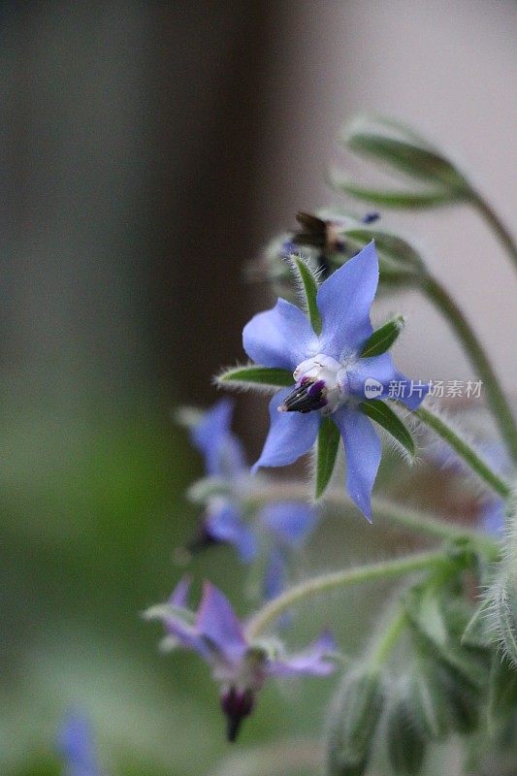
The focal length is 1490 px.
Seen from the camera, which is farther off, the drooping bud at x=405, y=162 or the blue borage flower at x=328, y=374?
The drooping bud
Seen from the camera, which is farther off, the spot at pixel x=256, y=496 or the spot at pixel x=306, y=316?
The spot at pixel x=256, y=496
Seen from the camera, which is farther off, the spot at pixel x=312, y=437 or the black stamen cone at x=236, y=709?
The black stamen cone at x=236, y=709
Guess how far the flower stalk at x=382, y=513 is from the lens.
6 in
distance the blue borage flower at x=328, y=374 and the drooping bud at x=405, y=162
2 in
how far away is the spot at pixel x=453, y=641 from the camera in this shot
6 in
